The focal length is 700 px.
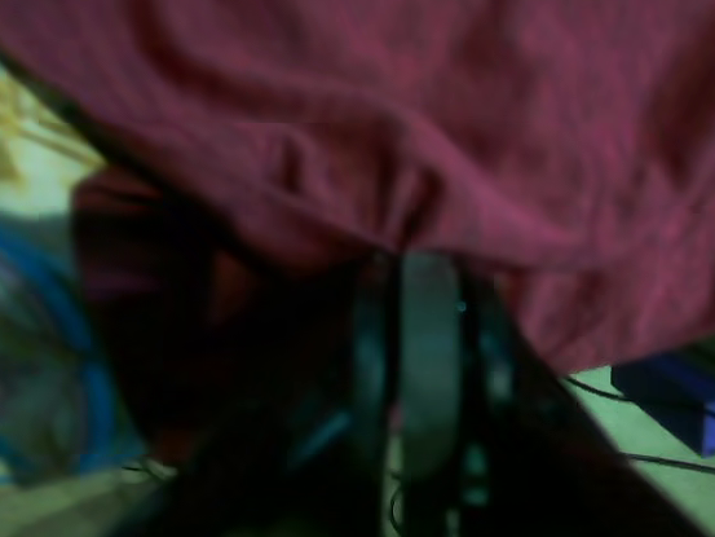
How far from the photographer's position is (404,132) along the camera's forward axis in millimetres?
136

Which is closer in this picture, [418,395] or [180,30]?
[418,395]

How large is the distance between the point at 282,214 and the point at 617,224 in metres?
0.072

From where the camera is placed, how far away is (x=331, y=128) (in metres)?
0.137

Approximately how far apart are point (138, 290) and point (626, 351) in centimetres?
11.2

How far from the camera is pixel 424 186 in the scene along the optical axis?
0.139 m

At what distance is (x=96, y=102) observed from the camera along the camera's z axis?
0.130 meters

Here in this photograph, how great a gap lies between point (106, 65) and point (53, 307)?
0.148ft

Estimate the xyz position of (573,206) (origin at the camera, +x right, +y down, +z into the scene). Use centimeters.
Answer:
(4.6, -1.3, 14.8)

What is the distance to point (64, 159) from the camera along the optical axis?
0.440 ft

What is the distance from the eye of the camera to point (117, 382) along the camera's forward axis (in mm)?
143

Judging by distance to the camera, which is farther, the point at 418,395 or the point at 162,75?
the point at 162,75

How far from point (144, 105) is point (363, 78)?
4.0 cm

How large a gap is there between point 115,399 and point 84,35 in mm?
67

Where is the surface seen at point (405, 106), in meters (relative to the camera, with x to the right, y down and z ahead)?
(0.010, -0.031, 0.139)

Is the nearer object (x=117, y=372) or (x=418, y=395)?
(x=418, y=395)

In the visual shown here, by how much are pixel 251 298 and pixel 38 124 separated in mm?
47

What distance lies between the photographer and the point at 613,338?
0.164 meters

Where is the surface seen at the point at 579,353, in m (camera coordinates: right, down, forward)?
(0.054, 0.020, 0.163)

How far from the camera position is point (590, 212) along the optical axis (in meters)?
0.149

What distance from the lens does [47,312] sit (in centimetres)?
13.8
